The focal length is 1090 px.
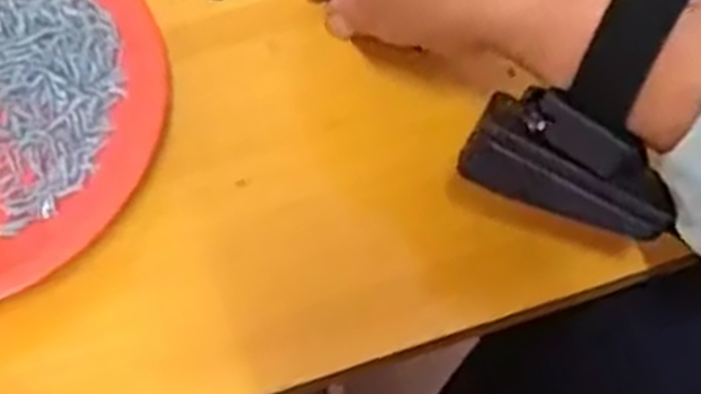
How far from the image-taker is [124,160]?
417 millimetres

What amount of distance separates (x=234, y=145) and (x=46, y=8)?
3.90 inches

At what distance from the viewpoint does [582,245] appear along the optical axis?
427 mm

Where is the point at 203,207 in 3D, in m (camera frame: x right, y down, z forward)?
(-0.058, 0.004, 0.424)

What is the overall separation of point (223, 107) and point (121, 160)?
0.176 feet

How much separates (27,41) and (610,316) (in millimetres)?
281

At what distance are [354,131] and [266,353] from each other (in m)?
0.102

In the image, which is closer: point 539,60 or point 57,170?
point 539,60

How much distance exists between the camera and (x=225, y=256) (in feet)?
1.367

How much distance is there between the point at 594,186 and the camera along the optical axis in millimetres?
374

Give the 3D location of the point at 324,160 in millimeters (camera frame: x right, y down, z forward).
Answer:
(-11, -15, 441)

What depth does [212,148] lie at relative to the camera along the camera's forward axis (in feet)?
1.439

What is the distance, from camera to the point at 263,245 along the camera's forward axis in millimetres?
422

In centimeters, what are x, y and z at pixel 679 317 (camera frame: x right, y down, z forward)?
(14.0, 5.2, 47.9)

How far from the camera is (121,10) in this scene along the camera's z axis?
44.3cm

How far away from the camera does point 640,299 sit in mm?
487

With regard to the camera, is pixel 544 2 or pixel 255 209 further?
pixel 255 209

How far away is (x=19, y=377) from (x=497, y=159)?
7.45 inches

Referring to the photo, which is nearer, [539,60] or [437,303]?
[539,60]

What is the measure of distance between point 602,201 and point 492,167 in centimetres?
3.8

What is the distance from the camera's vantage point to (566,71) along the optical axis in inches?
14.44
